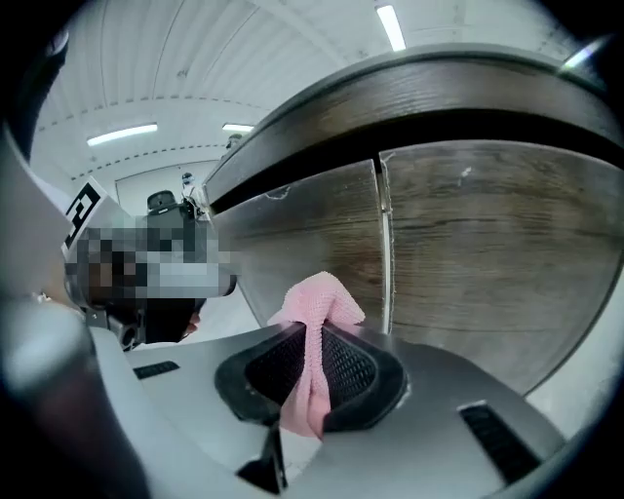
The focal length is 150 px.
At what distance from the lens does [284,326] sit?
0.307 ft

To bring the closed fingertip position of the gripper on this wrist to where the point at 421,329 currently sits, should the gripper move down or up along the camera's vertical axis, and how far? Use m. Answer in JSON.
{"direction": "down", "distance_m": 0.052}

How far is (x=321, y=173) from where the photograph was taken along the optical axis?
5.82 inches

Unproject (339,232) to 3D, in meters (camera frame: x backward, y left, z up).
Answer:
(-0.164, -0.030, 0.019)

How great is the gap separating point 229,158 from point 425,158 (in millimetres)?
278

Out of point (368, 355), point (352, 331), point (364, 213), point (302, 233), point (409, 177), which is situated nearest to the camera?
point (368, 355)

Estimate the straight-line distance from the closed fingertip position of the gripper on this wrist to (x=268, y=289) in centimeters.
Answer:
21.9

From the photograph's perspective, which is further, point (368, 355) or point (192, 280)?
point (192, 280)

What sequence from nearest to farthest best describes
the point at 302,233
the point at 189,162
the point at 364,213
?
the point at 364,213
the point at 302,233
the point at 189,162

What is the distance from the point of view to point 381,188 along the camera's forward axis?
123 mm

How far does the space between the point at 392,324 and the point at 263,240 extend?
23.5 centimetres

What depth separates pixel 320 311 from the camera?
0.320 feet

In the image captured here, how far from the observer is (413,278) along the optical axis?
0.138 meters

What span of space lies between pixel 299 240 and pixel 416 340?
0.218 m

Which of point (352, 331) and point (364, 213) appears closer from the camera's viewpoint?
point (352, 331)

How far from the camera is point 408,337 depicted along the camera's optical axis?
168 millimetres

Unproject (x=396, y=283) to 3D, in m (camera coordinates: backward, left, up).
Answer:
(-0.151, -0.093, -0.038)

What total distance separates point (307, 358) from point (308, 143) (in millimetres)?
197

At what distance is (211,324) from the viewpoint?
91.4cm

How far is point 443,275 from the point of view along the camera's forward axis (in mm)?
119

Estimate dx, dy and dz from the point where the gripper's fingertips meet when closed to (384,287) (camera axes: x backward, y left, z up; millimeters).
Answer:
(-54, -91, 7)

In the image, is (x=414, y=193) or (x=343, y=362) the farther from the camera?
(x=414, y=193)

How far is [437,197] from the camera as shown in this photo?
10.0 cm

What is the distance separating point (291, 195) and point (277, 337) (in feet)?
0.515

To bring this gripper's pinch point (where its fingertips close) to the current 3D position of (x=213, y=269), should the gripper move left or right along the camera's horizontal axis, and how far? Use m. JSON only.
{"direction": "left", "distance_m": 0.073}

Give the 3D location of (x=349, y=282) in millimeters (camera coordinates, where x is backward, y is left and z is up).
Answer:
(-185, -47, -42)

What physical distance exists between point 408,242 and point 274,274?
0.221m
